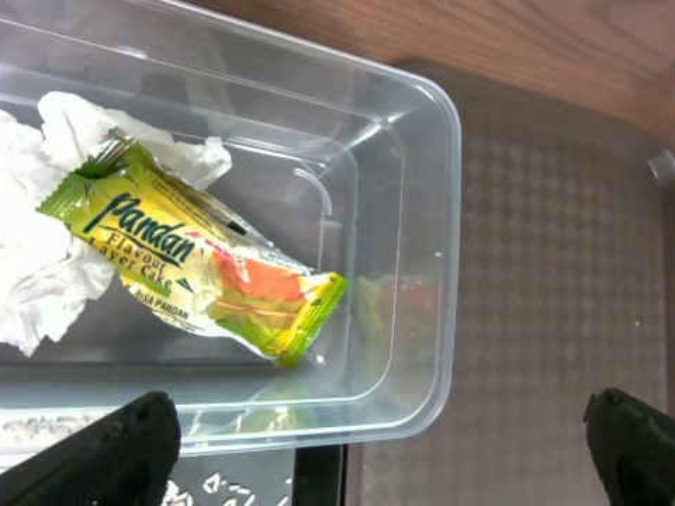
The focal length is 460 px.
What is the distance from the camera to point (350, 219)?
0.256m

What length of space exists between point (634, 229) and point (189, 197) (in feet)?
1.128

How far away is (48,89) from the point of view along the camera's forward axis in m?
0.210

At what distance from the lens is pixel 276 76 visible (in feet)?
0.564

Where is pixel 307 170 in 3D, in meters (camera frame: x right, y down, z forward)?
(-0.016, -0.045, 0.253)

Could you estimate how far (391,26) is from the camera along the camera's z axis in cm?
29.1

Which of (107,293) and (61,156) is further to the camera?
(107,293)

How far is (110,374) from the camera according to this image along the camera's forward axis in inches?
8.44

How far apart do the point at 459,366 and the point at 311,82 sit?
195 millimetres

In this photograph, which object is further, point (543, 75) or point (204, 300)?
point (543, 75)

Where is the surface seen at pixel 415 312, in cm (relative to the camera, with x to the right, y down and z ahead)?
(3.1, 2.3, 17.8)

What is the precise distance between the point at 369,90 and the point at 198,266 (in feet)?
0.351

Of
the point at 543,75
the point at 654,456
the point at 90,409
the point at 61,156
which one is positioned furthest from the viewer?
the point at 543,75

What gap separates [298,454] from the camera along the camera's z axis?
0.796ft

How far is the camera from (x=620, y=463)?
3.14 inches

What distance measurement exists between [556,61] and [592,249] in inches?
5.89

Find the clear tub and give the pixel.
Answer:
[452,253]

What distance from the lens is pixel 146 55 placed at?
0.550 feet
